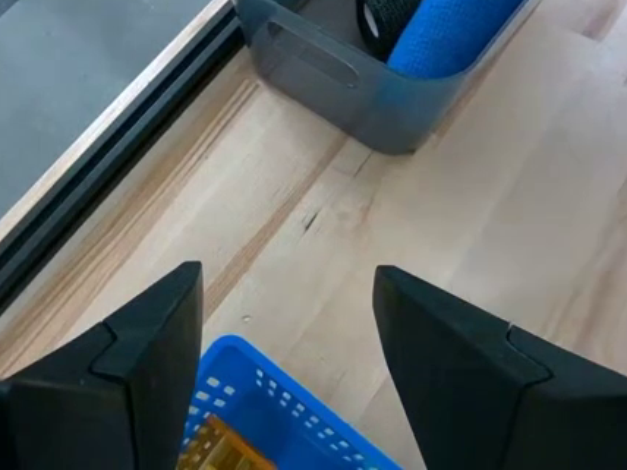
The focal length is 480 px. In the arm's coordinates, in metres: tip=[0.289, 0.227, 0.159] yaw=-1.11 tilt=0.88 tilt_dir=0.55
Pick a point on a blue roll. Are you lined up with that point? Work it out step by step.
Blue roll: at (462, 3)
Spot straight below the gripper: (296, 372)
Error right in the image: about 0.093 m
Error up in the image: about 0.167 m
Image right, in the arm's axes = (cos(yaw), sin(yaw)) = (cos(-1.11), sin(-1.11)) = (0.445, -0.896)
Image up, in the arm's axes = (-sin(yaw), cos(yaw)) = (0.896, 0.445)
Move = error right * image right + error up * image up = 0.093 * (0.445, -0.896) + 0.167 * (0.896, 0.445) = (0.191, -0.009) m
Goal = tip + move = (0.289, 0.227) + (0.191, -0.009) = (0.480, 0.218) m
Distance to move = sqrt(0.191^2 + (-0.009)^2) = 0.191 m
Lined up (within 0.02 m)? 0.191 >= 0.02, so no
